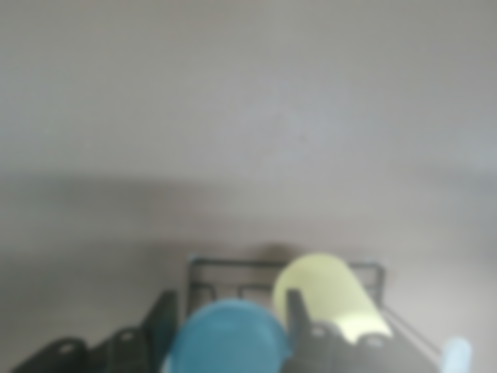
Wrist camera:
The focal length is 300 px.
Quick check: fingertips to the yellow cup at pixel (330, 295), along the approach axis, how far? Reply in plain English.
4.9 cm forward.
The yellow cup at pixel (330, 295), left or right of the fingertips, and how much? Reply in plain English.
6.7 cm right, more or less.
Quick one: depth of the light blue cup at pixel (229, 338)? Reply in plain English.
12.4 cm.
